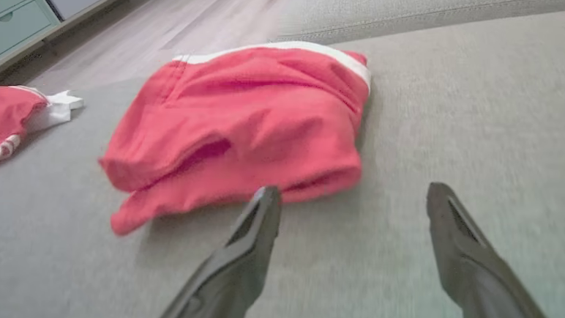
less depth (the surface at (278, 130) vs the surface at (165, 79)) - The surface at (278, 130).
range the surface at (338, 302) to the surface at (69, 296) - 155 millimetres.
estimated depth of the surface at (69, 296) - 218 millimetres.
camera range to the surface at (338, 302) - 155 millimetres.
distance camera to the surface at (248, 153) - 176 millimetres.
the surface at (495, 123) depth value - 199 millimetres.
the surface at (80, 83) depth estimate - 1841 millimetres.
